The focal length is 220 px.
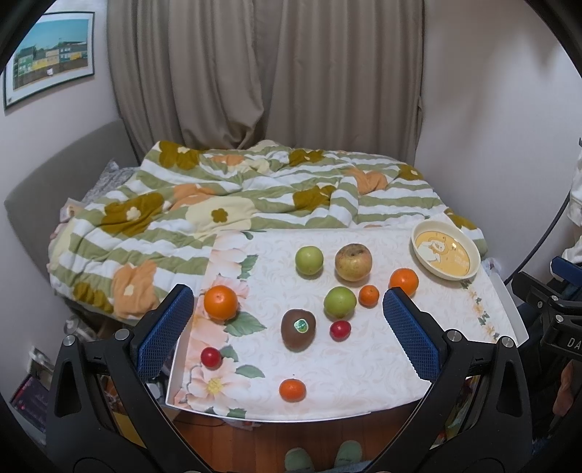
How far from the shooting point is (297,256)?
1.361 ft

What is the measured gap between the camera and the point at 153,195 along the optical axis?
2.933 ft

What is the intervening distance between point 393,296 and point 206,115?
148.0 cm

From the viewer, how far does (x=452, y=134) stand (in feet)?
3.161

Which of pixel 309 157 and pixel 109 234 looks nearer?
pixel 109 234

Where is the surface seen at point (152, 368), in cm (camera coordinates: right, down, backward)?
(-5.4, 5.8, -6.2)

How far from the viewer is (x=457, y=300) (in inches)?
13.74

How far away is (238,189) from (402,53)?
1408mm

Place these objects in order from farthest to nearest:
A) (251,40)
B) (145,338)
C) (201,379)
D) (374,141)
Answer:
(374,141) > (251,40) > (201,379) > (145,338)

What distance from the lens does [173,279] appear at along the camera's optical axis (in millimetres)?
634

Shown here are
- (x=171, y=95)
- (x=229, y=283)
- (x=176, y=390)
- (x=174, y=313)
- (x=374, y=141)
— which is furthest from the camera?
(x=374, y=141)

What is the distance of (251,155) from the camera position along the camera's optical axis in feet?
4.210

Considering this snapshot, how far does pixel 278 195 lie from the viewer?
0.955 metres

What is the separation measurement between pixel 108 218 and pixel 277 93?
47.12 inches

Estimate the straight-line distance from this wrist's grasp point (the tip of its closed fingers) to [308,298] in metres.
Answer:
0.276

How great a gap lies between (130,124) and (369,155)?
170.3cm

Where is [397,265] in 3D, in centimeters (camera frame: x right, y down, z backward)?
(23.4, 9.3, -43.9)

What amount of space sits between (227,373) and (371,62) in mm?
1655

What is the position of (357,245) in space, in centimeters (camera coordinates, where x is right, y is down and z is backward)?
(12.9, 4.2, -40.9)

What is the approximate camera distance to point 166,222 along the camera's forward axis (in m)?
0.818

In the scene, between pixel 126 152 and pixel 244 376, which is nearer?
pixel 244 376

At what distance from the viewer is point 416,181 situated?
1102 mm

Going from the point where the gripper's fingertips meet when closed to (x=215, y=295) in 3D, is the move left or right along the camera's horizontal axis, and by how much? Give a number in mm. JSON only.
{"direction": "left", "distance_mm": 119}

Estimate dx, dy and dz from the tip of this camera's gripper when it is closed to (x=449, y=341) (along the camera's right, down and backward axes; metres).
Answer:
(0.061, 0.011, 0.070)

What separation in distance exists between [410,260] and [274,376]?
0.370 metres

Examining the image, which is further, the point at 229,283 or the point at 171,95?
the point at 171,95

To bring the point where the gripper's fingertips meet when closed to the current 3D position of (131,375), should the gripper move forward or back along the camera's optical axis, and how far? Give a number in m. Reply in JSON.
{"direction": "back", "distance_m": 0.086}
